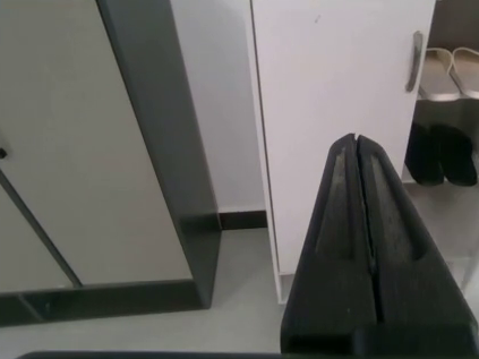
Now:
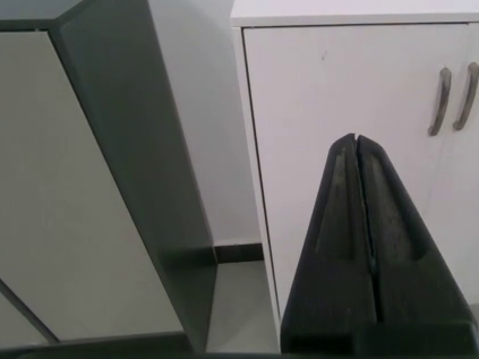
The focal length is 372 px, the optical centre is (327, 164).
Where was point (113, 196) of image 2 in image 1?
[138, 144]
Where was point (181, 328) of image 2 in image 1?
[191, 277]
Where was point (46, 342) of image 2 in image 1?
[72, 286]
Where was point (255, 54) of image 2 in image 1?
[260, 17]
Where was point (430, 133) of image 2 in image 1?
[407, 89]
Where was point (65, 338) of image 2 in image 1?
[87, 282]
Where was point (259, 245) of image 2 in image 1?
[263, 211]
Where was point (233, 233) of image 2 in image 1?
[236, 201]
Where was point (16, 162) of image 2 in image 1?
[59, 110]
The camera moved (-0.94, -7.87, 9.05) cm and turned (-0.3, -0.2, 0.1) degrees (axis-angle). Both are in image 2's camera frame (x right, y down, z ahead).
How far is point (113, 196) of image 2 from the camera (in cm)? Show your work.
Same point in image 1: (138, 144)
Lens distortion: small
Without the rotation = (138, 144) rotated by (0.3, 0.2, -0.1) degrees = (140, 142)
Shift in y = 142 - 196 = -54 px
Pixels from centre = 142 - 164 = -22 px
Depth = (focal length * move down - pixels from centre * move ahead) / shift = (372 * (-7.87) - (-22) * 9.05) / (-54) = (-2927.64 - (-199.1)) / (-54) = -2728.54 / (-54) = 50.5 cm
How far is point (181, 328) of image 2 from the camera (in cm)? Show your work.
Same point in image 1: (191, 277)
Lens distortion: small
Without the rotation = (191, 277) rotated by (0.3, 0.2, -0.1) degrees = (193, 275)
Shift in y = 275 - 328 = -53 px
Pixels from centre = 275 - 164 = 111 px
Depth = (focal length * move down - pixels from centre * move ahead) / shift = (372 * (-7.87) - 111 * 9.05) / (-53) = (-2927.64 - 1004.55) / (-53) = -3932.19 / (-53) = 74.2 cm
